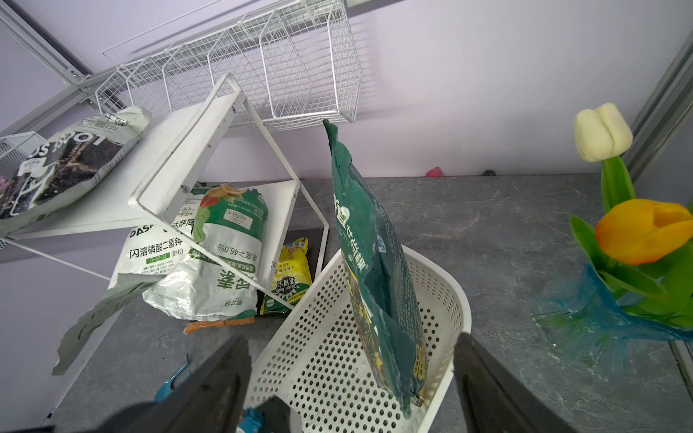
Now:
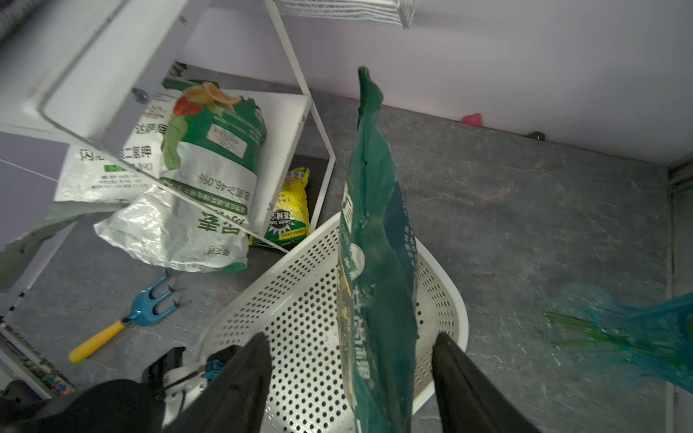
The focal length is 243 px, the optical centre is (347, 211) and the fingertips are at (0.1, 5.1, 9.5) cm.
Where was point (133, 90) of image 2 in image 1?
[181, 186]
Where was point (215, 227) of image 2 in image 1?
[230, 285]
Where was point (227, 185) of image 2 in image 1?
[239, 250]
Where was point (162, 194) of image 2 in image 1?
[192, 261]
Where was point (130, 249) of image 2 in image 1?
[166, 308]
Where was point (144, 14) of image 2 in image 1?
[187, 148]
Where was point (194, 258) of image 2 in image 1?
[214, 310]
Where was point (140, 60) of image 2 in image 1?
[185, 171]
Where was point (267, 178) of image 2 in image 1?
[270, 243]
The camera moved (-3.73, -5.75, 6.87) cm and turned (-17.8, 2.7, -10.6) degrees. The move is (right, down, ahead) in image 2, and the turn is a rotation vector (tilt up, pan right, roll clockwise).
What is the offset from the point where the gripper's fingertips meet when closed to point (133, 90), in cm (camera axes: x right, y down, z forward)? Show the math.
Match in image 1: (181, 186)
Lens distortion: small
With the camera's turn undone = (181, 186) rotated by (17.8, -2.7, 10.6) degrees = (160, 65)
Parallax in x = 160 − 133 = 27 px
Pixels from centre = 160 − 347 = -187 px
Depth = (focal length × move right − pixels from centre × move ahead) ÷ parallax = (243 × (-3.73) − (-187) × 6.87) ÷ 27 = (-906.39 − (-1284.69)) ÷ 27 = 378.3 ÷ 27 = 14.0 cm
Right of the camera ≈ -12.5 cm
Down from the camera ≈ -6.4 cm
Offset = (right, down, depth) − fingertips = (-12.5, -6.4, 14.0) − (0.1, 5.1, 9.5) = (-12.6, -11.5, 4.5) cm
Between the fingers? no
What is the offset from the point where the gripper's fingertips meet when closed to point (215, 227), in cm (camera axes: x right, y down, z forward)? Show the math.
Match in image 1: (230, 285)
Lens distortion: small, but non-square pixels can throw off triangulation
Depth ≈ 25.8 cm
Right of the camera = (x − centre x) × depth ÷ focal length = (215 − 347) × 25.8 ÷ 243 = -14.0 cm
Down from the camera = (y − centre y) × depth ÷ focal length = (227 − 211) × 25.8 ÷ 243 = 1.7 cm
Offset = (right, down, depth) − fingertips = (-14.0, 1.7, 25.8) − (0.1, 5.1, 9.5) = (-14.1, -3.4, 16.3) cm
Between the fingers? no
